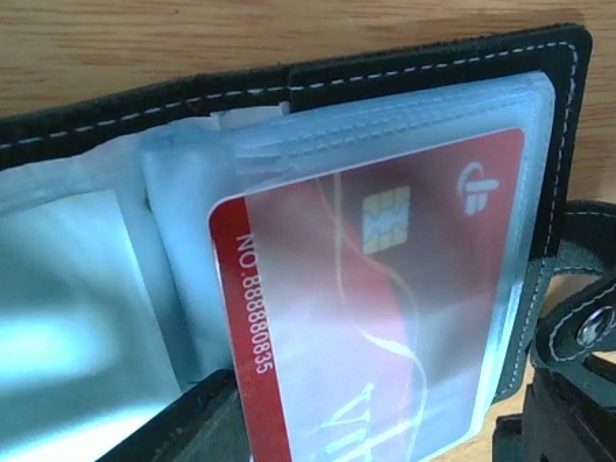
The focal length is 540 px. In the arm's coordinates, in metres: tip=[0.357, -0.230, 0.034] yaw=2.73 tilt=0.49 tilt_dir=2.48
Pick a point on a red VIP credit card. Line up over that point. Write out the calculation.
Red VIP credit card: at (359, 273)
Spot straight below the gripper: (366, 365)
Gap right in the image: about -0.001 m
Gap up in the image: about 0.023 m
Image right, in the arm's axes = (cos(yaw), sin(yaw)) = (cos(2.73), sin(2.73)) = (-0.916, 0.400)
Image up, in the arm's axes = (-sin(yaw), cos(yaw)) = (-0.400, -0.916)
Move = gap right * image right + gap up * image up = -0.001 * (-0.916, 0.400) + 0.023 * (-0.400, -0.916) = (-0.008, -0.021) m
Target = tip + move = (0.357, -0.230) + (-0.008, -0.021) = (0.349, -0.251) m
Length of the move = sqrt((-0.008)^2 + (-0.021)^2) = 0.022 m
Already lined up (within 0.02 m)? 0.022 >= 0.02, so no
